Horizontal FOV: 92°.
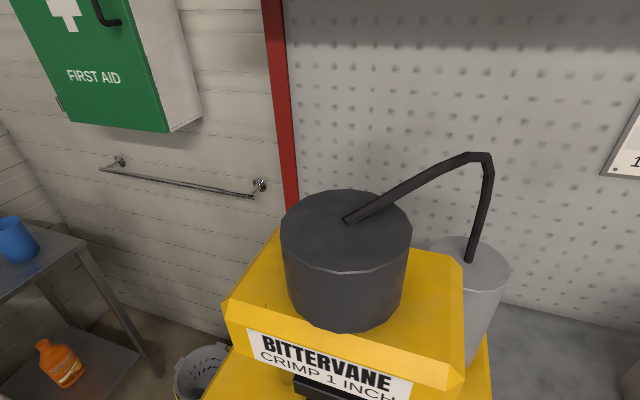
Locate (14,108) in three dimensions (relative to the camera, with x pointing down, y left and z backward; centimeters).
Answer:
(-34.8, 116.0, -117.5)

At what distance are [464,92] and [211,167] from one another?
0.76m

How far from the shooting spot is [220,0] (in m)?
0.69

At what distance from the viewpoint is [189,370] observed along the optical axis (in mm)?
1322

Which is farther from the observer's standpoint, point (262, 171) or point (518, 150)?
point (262, 171)

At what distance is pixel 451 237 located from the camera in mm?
481

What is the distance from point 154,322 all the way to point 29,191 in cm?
90.0

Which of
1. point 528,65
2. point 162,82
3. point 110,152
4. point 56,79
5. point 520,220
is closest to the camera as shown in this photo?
point 528,65

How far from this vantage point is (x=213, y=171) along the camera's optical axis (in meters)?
1.00

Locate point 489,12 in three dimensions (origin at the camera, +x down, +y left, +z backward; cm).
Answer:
(-28.5, -25.7, -46.9)

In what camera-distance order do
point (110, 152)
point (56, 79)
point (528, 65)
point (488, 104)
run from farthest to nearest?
1. point (110, 152)
2. point (56, 79)
3. point (488, 104)
4. point (528, 65)

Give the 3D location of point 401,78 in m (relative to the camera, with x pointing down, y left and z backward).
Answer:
(-0.221, -0.148, -0.562)

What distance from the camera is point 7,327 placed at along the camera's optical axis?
1376mm

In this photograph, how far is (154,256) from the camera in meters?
1.43

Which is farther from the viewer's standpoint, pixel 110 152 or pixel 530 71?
pixel 110 152

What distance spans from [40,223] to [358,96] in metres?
1.63

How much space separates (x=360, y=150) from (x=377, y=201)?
1.315 ft

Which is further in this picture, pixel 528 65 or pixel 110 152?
pixel 110 152

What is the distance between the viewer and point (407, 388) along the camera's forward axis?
26.5 centimetres

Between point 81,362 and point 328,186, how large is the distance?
1379mm

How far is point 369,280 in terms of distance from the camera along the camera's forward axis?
0.24m

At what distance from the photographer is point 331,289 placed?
245 mm

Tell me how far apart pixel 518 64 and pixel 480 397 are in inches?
20.72
